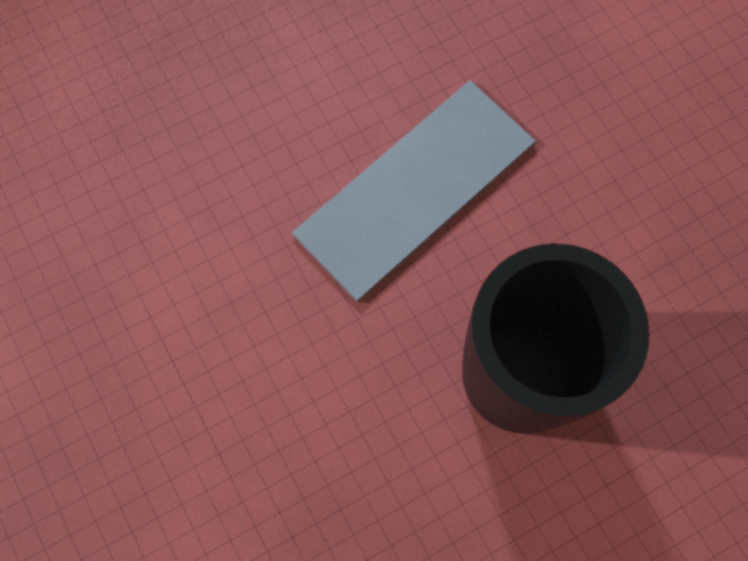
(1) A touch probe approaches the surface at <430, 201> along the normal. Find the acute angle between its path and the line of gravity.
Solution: 0°
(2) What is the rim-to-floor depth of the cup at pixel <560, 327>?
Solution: 64 mm
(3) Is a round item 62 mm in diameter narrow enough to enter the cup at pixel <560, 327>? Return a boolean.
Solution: false
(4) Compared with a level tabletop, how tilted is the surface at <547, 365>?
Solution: 0°
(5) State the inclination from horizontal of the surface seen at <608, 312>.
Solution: 88°
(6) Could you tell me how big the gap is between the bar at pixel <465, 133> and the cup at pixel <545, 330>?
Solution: 36 mm
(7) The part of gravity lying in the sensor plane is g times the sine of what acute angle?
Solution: 17°
